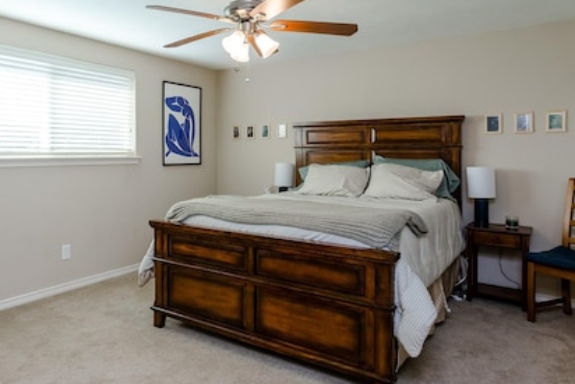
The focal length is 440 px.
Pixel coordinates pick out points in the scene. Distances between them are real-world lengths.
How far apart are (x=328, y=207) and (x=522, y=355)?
1.43 m

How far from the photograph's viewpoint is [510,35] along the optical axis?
392 cm

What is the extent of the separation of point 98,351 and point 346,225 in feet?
5.58

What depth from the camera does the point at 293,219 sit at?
2604mm

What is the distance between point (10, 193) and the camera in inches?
129

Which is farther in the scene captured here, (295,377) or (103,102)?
(103,102)

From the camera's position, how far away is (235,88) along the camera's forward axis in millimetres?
5348

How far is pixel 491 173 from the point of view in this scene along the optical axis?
12.7ft

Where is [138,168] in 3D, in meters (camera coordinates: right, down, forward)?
(-1.56, -0.25, 4.42)

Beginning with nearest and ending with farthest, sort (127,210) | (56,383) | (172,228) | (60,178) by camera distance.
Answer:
(56,383) → (172,228) → (60,178) → (127,210)

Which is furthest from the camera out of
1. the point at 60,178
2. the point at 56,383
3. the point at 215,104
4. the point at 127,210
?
the point at 215,104

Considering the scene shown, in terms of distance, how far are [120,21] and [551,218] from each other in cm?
384

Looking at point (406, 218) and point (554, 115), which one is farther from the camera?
point (554, 115)

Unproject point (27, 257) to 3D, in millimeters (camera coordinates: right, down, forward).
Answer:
(-2157, 546, 3445)

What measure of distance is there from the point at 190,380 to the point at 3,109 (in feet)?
8.33

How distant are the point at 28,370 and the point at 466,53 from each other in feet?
13.7

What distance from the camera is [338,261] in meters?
2.40

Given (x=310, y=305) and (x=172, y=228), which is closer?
(x=310, y=305)

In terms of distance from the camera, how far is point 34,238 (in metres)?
3.49

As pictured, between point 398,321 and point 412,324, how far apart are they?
2.6 inches

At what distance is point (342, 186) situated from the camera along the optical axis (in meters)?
4.03

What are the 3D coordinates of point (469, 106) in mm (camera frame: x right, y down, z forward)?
(1610, -779, 4145)

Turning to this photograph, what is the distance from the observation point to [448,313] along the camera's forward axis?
357 centimetres
